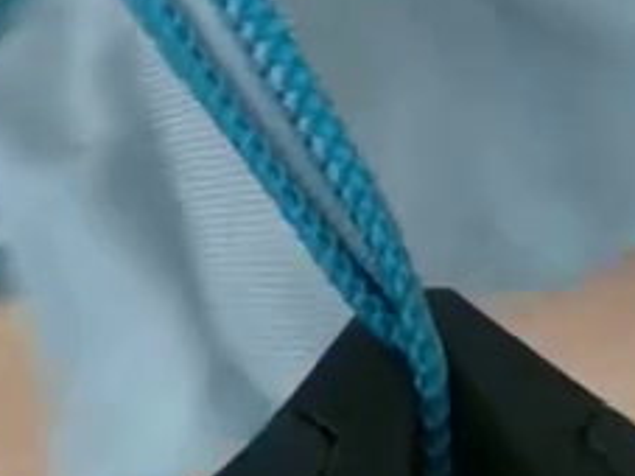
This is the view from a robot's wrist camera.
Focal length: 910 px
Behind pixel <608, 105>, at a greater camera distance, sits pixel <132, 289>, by 81 mm.
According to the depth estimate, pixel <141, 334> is 285 mm from the camera.
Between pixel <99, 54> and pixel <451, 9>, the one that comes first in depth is pixel <451, 9>.
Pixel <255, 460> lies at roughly 66 mm from the camera.
